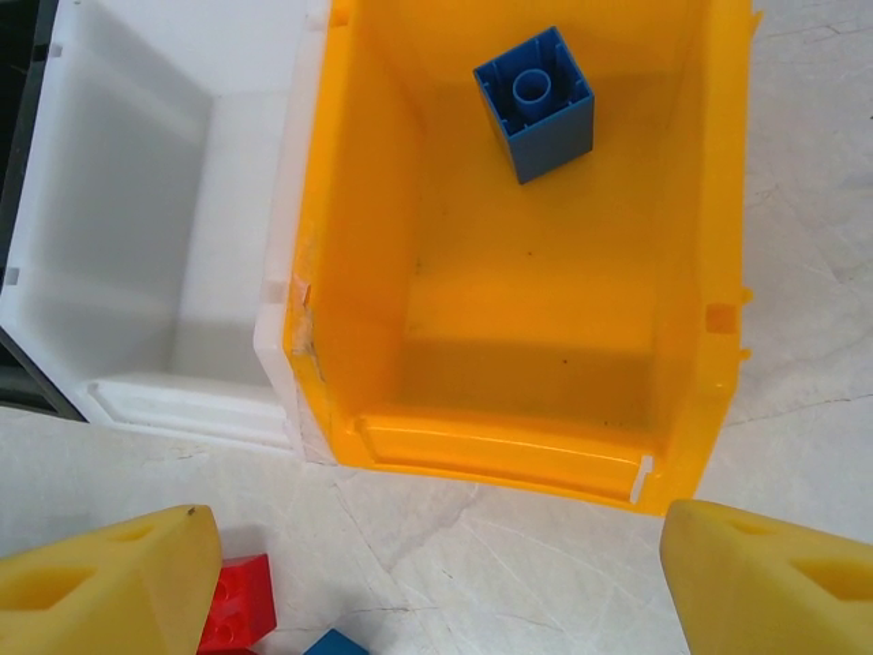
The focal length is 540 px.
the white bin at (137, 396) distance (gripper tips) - 17.0 centimeters
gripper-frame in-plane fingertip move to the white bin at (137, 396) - left: 12.0 centimeters and down: 4.6 centimeters
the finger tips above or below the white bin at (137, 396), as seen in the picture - below
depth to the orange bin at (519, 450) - 17.2 centimeters
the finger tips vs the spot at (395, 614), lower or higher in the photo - higher
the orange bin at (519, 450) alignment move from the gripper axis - right: 2.7 centimeters and down: 3.9 centimeters
